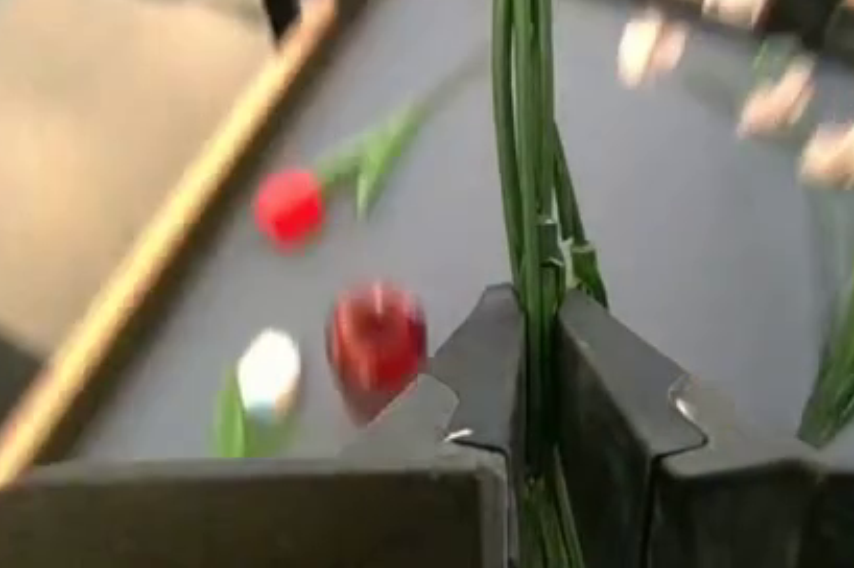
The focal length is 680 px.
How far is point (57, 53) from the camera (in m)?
1.629
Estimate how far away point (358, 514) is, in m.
0.035
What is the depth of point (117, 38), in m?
1.658
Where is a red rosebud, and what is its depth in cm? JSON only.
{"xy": [289, 199], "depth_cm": 47.3}
